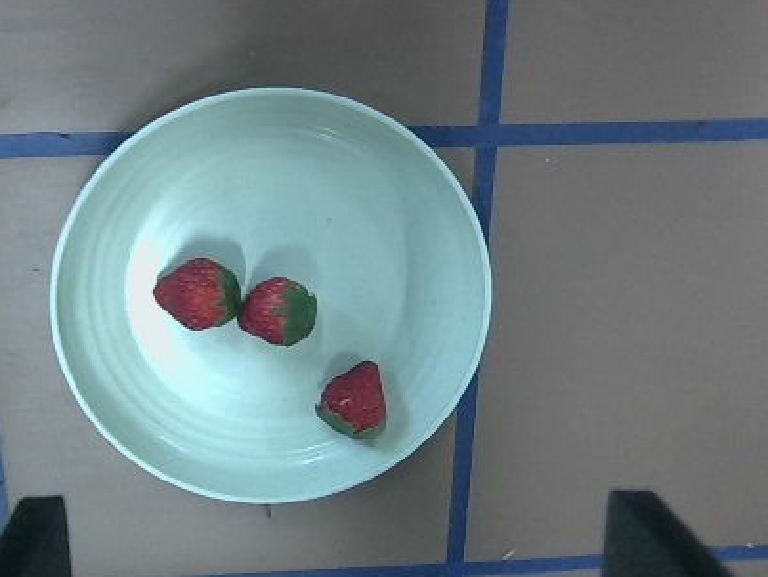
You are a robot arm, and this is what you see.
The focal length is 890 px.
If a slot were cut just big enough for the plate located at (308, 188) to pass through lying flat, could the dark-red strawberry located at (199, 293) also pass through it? yes
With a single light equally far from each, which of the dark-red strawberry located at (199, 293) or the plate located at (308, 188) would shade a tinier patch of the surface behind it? the dark-red strawberry
